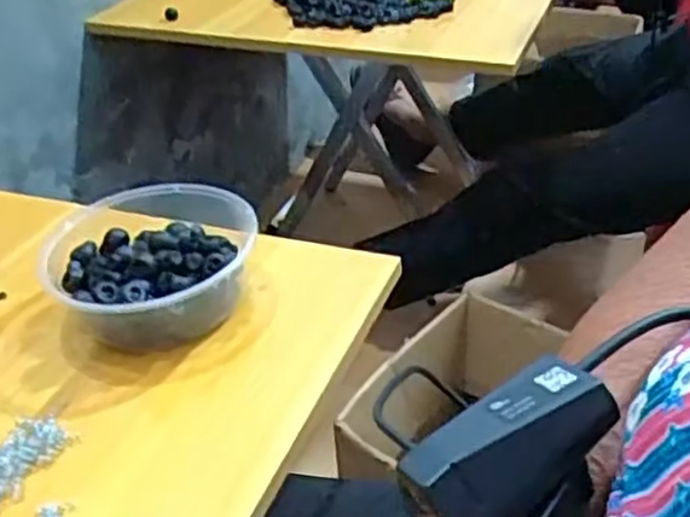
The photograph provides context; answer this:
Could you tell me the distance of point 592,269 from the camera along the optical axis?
1.43 m

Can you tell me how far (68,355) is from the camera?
572mm

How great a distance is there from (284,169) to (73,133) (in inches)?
25.99

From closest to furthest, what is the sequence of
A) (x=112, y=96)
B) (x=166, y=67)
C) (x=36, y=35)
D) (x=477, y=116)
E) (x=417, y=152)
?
(x=36, y=35) < (x=112, y=96) < (x=166, y=67) < (x=477, y=116) < (x=417, y=152)

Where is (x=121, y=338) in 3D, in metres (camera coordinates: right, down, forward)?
(-0.148, 0.053, 0.571)

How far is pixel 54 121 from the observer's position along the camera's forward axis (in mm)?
1100

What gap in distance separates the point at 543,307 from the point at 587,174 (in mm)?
311

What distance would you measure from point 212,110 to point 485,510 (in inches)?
51.85

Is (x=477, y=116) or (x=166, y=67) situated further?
(x=477, y=116)

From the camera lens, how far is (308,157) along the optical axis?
178.2 centimetres

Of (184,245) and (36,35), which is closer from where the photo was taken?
(184,245)

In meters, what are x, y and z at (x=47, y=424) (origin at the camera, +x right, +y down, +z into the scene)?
(-0.176, 0.098, 0.518)

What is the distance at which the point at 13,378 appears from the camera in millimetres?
561

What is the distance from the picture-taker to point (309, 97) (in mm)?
1642

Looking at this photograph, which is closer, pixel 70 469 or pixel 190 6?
pixel 70 469

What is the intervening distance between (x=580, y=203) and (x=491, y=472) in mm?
931

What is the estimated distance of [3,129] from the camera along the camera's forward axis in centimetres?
104.7

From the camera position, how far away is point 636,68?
1.31 meters

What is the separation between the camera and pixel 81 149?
1.15 m

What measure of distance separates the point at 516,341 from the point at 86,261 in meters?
0.56

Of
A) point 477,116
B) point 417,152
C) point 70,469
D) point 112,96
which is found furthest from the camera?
point 417,152

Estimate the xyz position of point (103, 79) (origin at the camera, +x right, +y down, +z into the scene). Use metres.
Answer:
(-0.334, -0.251, 1.168)

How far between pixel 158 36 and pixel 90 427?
68.0 centimetres
